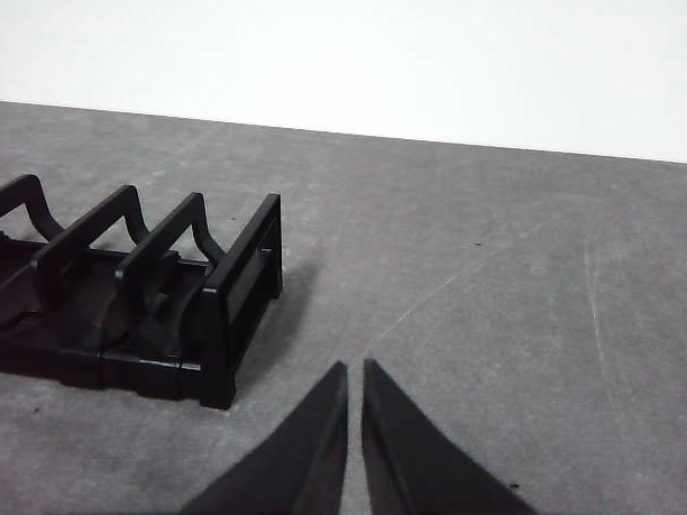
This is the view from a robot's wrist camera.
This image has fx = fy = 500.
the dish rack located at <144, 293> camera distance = 10.8 in.
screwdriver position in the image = No screwdriver in this image.
